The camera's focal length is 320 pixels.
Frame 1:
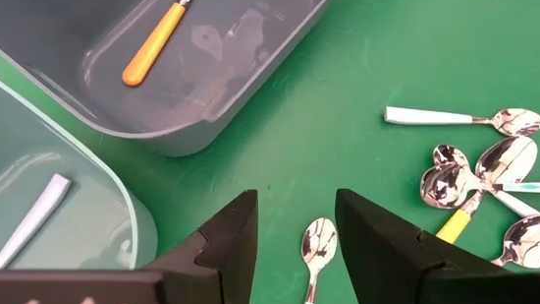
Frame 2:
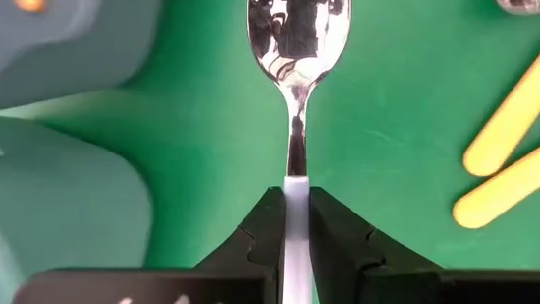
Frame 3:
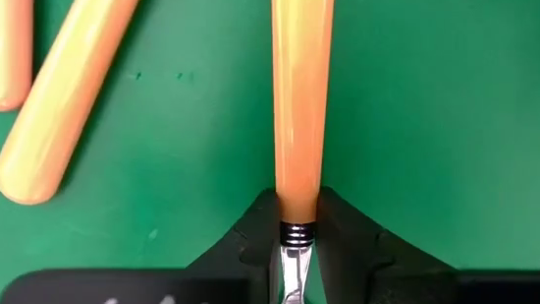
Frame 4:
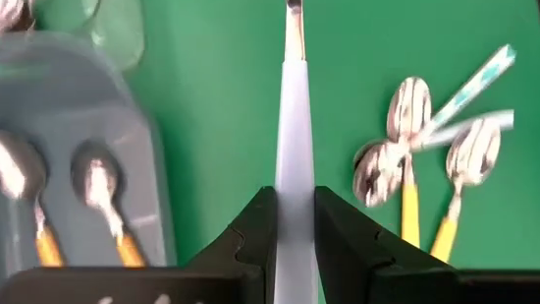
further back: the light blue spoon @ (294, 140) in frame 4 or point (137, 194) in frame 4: Point (137, 194) in frame 4
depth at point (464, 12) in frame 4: 30.9 centimeters
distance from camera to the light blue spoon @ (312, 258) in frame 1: 27.0 centimeters
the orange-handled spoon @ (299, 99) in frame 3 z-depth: 8.3 centimeters
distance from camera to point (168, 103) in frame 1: 29.6 centimeters
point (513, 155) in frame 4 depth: 30.3 centimeters
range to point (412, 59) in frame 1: 33.4 centimeters
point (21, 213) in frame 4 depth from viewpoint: 28.5 centimeters
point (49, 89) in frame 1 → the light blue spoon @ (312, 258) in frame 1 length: 22.4 centimeters
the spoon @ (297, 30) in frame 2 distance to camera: 9.1 centimeters
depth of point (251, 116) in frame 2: 20.4 centimeters
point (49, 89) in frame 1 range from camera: 17.4 centimeters
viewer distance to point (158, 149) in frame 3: 9.0 centimeters
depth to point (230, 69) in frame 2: 20.2 centimeters
